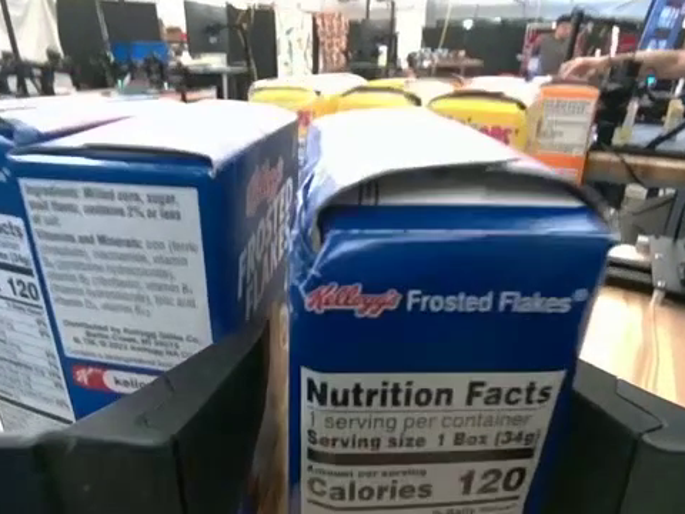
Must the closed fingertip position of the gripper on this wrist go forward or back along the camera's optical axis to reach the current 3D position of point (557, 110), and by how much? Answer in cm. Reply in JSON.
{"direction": "forward", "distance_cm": 18.8}

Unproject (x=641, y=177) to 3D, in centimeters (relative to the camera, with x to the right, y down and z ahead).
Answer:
(95.9, -25.4, 148.1)

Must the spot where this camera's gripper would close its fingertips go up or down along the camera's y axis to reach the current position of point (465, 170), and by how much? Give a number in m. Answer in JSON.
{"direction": "up", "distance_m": 0.032}

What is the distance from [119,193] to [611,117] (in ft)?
6.067

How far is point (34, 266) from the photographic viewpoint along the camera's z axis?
0.353ft

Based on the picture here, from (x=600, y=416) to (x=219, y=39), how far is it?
17.039ft

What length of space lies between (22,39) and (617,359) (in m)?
4.682

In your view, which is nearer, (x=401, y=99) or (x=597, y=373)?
(x=597, y=373)

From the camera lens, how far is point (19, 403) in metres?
0.141

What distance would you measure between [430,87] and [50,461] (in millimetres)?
207

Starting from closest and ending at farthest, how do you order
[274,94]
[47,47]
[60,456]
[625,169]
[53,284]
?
[60,456] → [53,284] → [274,94] → [625,169] → [47,47]

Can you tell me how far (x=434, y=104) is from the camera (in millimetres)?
197

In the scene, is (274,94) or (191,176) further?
(274,94)

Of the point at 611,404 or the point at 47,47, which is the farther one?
the point at 47,47

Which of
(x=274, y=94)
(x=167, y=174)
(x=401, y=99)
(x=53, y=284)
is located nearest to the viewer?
(x=167, y=174)

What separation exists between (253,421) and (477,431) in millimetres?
44

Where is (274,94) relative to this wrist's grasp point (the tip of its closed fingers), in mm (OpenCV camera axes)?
(-42, -99, 116)

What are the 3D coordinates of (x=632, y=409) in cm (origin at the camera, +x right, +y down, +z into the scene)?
(4.1, 2.1, 6.4)

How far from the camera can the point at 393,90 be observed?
205 millimetres

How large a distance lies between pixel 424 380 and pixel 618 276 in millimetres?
682

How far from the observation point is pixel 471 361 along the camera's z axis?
2.46 inches

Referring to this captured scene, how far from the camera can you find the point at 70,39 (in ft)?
12.236

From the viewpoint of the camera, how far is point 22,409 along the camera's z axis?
141 mm

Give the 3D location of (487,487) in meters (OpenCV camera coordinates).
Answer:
(0.023, 0.037, 0.073)

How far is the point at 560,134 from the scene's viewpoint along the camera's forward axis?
0.302m

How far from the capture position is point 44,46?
3740 mm

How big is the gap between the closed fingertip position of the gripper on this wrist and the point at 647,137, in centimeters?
200.4
